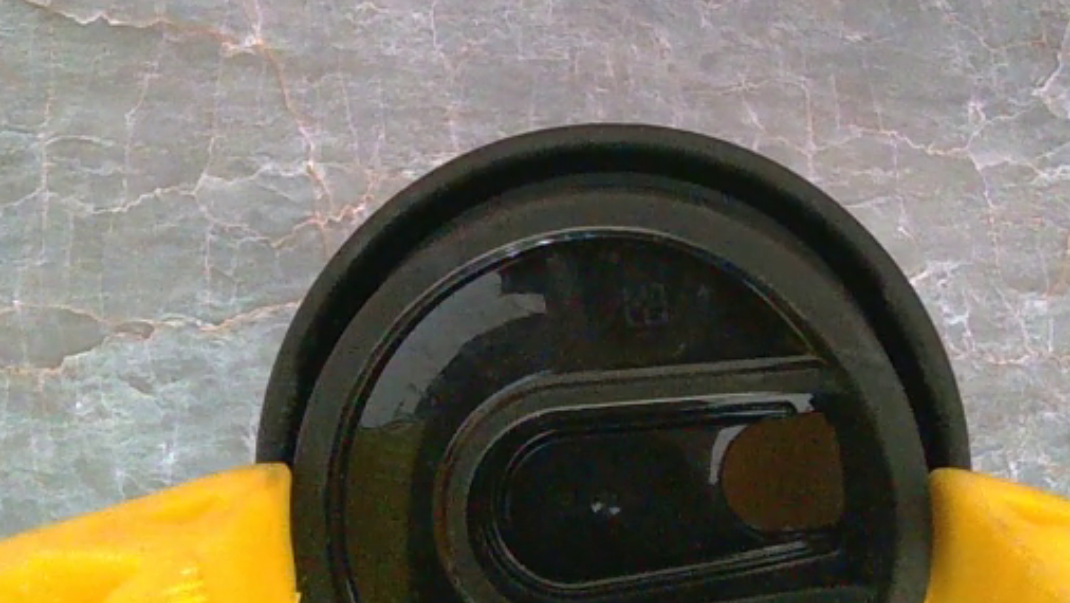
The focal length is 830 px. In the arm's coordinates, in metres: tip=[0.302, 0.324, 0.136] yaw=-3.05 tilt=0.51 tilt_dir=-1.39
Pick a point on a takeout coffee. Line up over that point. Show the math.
Takeout coffee: pixel (614, 441)
Where the gripper would land: (614, 511)
Offset right in the picture ≈ 0.001 m
Offset up in the picture ≈ 0.008 m
Picture right, in the arm's axes = (cos(yaw), sin(yaw)) = (cos(-3.05), sin(-3.05)) = (-0.996, -0.091)
Picture up, in the arm's axes = (-sin(yaw), cos(yaw)) = (0.091, -0.996)
Move = offset right × picture right + offset up × picture up = 0.001 × (-0.996, -0.091) + 0.008 × (0.091, -0.996) = (0.000, -0.008) m
Target = tip + move = (0.302, 0.324) + (0.000, -0.008) = (0.302, 0.316) m
Length of the move = √(0.000² + (-0.008)²) = 0.008 m
Lined up before moving (within 0.02 m)? 0.008 < 0.02, so yes
